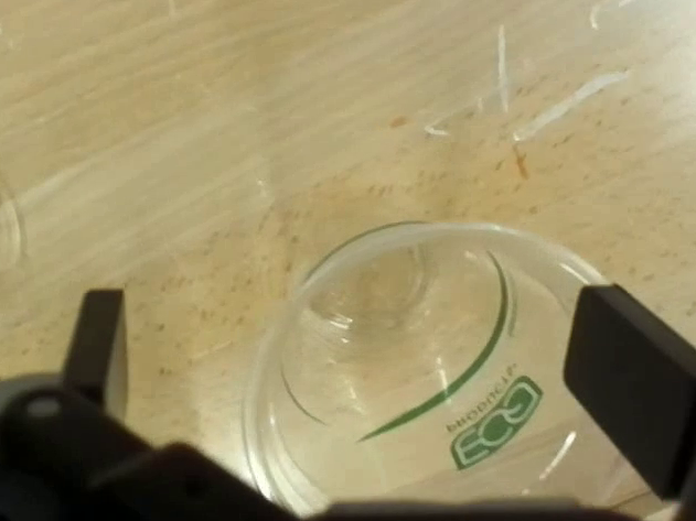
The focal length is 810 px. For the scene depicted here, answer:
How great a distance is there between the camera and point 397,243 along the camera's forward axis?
305mm

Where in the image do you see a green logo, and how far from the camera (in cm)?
[498,424], 33.2 cm

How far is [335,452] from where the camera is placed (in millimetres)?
328

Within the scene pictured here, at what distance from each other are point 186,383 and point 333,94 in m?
0.123

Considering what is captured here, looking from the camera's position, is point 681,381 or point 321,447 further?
point 321,447

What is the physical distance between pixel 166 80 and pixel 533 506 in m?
0.217

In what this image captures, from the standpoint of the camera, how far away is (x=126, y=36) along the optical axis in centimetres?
27.0

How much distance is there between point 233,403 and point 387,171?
0.108 metres

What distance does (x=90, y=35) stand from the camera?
0.269 m

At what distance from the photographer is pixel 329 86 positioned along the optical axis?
286 millimetres

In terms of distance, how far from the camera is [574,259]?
1.033 feet

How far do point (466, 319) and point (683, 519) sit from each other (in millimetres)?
229

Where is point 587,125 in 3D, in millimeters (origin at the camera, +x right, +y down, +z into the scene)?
(82, -47, 303)

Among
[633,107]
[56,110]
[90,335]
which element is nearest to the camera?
[90,335]

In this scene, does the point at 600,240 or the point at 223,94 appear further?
the point at 600,240

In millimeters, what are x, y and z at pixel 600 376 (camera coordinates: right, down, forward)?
(46, 22, 159)

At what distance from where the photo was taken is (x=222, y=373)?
0.311 m

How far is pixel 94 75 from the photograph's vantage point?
0.894 feet
